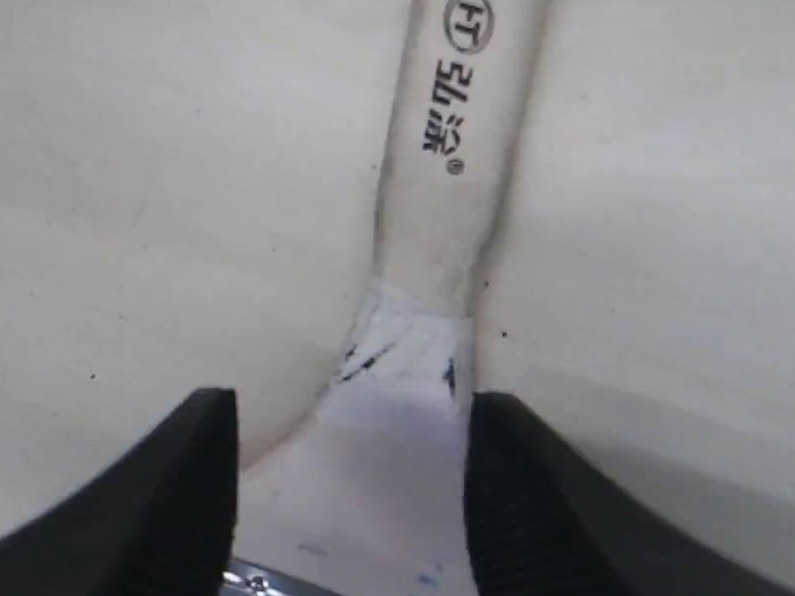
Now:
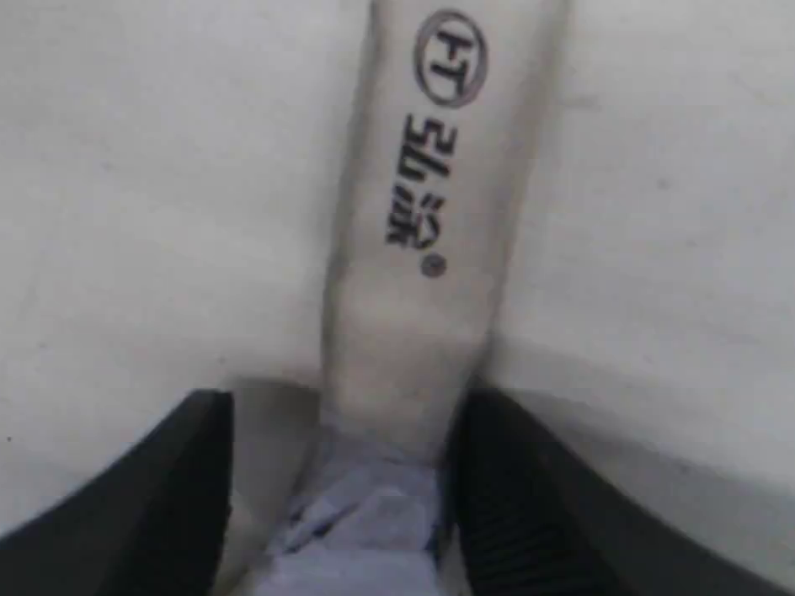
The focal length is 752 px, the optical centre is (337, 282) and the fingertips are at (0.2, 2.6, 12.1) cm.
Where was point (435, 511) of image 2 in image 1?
[451, 350]
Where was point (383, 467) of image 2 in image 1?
[413, 317]
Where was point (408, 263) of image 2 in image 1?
[437, 165]
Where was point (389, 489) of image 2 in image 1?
[417, 333]
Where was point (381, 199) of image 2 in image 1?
[419, 119]
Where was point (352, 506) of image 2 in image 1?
[390, 345]
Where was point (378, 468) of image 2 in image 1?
[410, 317]
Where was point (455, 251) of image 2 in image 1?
[470, 155]
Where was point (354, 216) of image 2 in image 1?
[400, 131]
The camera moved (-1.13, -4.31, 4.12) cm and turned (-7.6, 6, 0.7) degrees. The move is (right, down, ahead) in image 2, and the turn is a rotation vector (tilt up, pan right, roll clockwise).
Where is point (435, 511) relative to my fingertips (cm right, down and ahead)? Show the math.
Match in image 1: (451, 350)
Lens distortion: small
With the camera's turn undone = (451, 350) rotated by (7.6, -6, -0.7) degrees = (371, 249)
Parallax in y = 249 - 511 = -262 px
Pixels from centre = 249 - 282 = -33 px
Depth = (focal length · move down - pixels from centre · move ahead) / parallax = (752 · (-4.31) - (-33) · 4.12) / (-262) = (-3241.12 - (-135.96)) / (-262) = -3105.16 / (-262) = 11.9 cm
Right of the camera = (x - centre x) · depth / focal length = (435 - 337) · 11.9 / 752 = 1.6 cm
Down from the camera = (y - centre y) · depth / focal length = (511 - 282) · 11.9 / 752 = 3.6 cm
From the fingertips = (right, down, depth) - fingertips = (1.6, 3.6, 11.9) - (0.2, 2.6, 12.1) = (1.4, 1.0, -0.2) cm
Between the fingers? yes
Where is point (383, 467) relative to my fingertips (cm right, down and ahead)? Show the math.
Match in image 1: (413, 317)
Lens distortion: small
With the camera's turn undone = (413, 317) rotated by (7.6, -6, -0.7) degrees = (334, 217)
Parallax in y = 217 - 467 = -250 px
Pixels from centre = 217 - 282 = -65 px
Depth = (focal length · move down - pixels from centre · move ahead) / parallax = (752 · (-4.31) - (-65) · 4.12) / (-250) = (-3241.12 - (-267.8)) / (-250) = -2973.32 / (-250) = 11.9 cm
Right of the camera = (x - centre x) · depth / focal length = (383 - 337) · 11.9 / 752 = 0.7 cm
Down from the camera = (y - centre y) · depth / focal length = (467 - 282) · 11.9 / 752 = 2.9 cm
From the fingertips = (right, down, depth) - fingertips = (0.7, 2.9, 11.9) - (0.2, 2.6, 12.1) = (0.5, 0.3, -0.2) cm
Between the fingers? yes
